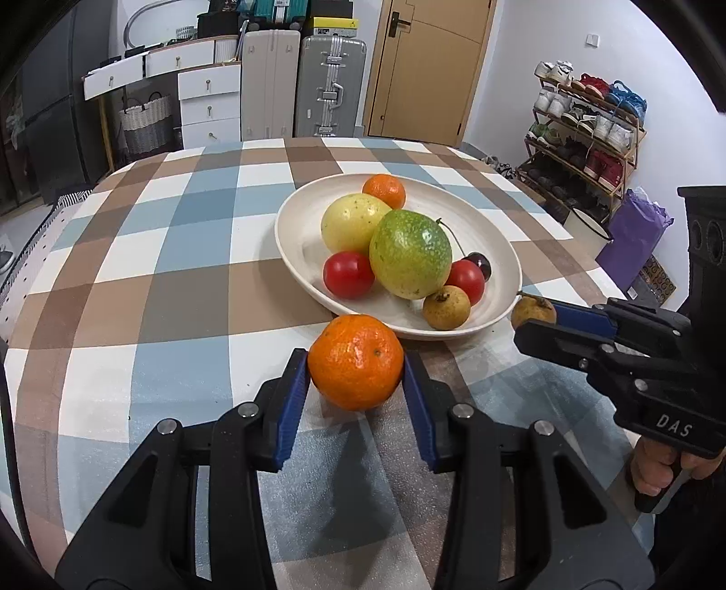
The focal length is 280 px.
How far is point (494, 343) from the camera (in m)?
0.177
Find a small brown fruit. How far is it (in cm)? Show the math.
Pixel: (447, 308)
Edges: (426, 321), (467, 296)
Apparent span = √((467 - 426)² + (321 - 296)²) = 48 px
Actual span ≈ 2.9 cm
Distance from the camera = focal length · actual span / apparent span = 280 · 2.9 / 48 = 16.9 cm
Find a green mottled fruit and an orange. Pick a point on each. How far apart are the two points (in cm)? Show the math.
Green mottled fruit: pixel (409, 253), depth ≈ 14.3 cm
Orange: pixel (356, 357), depth ≈ 10.4 cm
Offset across the image ≈ 5.2 cm
Depth offset = 14.3 - 10.4 = 3.9 cm
Straight-line distance = √(offset across the image² + depth offset²) = √(5.2² + 3.9²) = 6.5 cm
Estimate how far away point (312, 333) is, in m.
0.165
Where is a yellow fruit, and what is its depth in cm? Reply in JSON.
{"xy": [349, 224], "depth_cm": 17.6}
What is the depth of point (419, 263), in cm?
14.3
